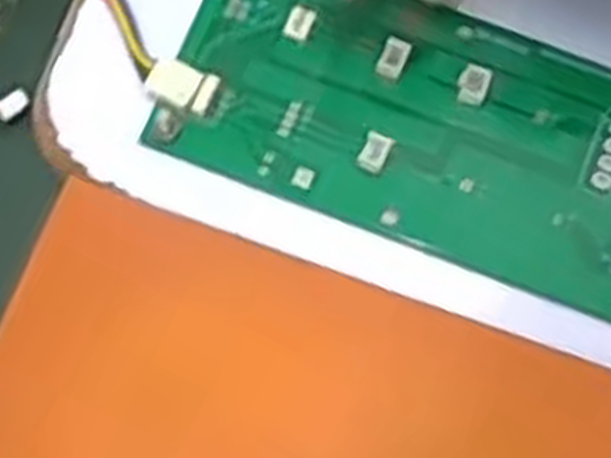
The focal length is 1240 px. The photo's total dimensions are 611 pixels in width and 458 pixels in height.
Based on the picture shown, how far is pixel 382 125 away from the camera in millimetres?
322

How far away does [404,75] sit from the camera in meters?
0.325

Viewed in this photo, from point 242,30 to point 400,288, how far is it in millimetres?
81

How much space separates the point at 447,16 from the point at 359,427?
113 millimetres

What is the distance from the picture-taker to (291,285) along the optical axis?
310mm

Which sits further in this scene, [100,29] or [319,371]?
[100,29]

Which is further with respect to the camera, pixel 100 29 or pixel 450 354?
pixel 100 29

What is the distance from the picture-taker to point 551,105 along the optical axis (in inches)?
12.69

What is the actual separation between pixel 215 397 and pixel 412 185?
0.074 m

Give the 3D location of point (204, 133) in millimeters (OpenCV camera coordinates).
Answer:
(-26, -25, 324)

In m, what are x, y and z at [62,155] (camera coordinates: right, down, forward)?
(-0.063, -0.019, 0.327)

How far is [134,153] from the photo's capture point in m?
0.324

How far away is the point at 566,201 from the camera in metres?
0.315

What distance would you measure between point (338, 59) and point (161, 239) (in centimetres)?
6.6

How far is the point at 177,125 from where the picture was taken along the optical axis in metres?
0.321

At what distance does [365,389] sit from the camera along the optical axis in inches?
11.77

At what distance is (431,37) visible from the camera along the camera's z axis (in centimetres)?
32.9

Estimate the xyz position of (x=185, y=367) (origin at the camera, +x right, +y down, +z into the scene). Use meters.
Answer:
(-0.029, 0.034, 0.302)

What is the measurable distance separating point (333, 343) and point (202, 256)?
40 mm
